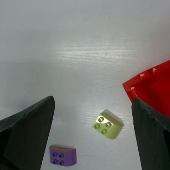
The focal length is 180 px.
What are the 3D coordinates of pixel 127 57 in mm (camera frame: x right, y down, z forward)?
(76, -49, 316)

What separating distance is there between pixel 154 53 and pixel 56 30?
0.201m

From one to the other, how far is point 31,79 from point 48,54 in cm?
7.3

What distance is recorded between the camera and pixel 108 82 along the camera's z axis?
0.336 meters

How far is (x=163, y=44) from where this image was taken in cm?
28.9

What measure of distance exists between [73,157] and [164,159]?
0.333 metres

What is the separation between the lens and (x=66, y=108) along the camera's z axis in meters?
0.380

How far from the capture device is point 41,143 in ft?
0.403

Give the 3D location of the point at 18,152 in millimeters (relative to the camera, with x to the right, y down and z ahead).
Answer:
(-32, 32, 90)

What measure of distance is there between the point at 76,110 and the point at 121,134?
100 mm

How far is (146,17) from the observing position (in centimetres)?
29.6

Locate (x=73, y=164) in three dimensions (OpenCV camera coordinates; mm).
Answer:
(-24, 164, 380)

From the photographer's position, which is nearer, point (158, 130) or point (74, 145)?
point (158, 130)

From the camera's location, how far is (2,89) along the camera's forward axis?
45.3 cm

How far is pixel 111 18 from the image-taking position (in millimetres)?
322

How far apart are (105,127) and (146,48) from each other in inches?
6.37

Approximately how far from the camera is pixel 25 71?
0.416 meters

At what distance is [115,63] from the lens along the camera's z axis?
32.7 centimetres

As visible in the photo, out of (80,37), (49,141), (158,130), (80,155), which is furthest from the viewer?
(49,141)

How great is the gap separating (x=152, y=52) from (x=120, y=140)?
0.171 m

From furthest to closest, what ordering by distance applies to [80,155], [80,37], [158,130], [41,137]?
[80,155]
[80,37]
[41,137]
[158,130]

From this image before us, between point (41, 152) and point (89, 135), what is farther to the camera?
point (89, 135)

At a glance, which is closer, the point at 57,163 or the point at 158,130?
the point at 158,130
